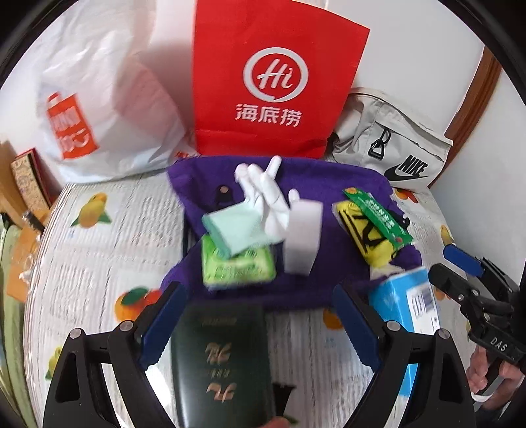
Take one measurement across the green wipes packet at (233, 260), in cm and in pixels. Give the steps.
Actual span: about 7.6 cm
Opposite edges: (201, 262), (273, 258)
Span in pixels = sqrt((273 - 201)^2 + (262 - 258)^2) = 72 px
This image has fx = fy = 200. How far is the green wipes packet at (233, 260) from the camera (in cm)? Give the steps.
Distance = focal length * actual span / span in pixels = 200 * 7.6 / 72 = 21.1 cm
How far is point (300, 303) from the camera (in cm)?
19.0
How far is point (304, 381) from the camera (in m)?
0.173
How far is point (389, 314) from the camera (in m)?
0.187
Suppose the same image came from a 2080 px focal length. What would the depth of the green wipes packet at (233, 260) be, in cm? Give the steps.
Distance = focal length * actual span / span in pixels = 2080 * 7.6 / 72 = 219.6 cm
